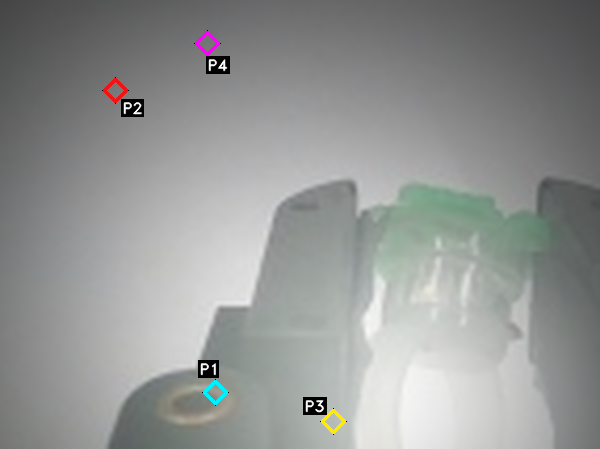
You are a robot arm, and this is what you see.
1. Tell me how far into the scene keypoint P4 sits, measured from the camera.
~0.217 meters
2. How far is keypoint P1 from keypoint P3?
~0.010 meters
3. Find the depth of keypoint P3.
~0.073 meters
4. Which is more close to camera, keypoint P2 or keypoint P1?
keypoint P1
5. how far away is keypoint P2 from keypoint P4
~0.025 meters
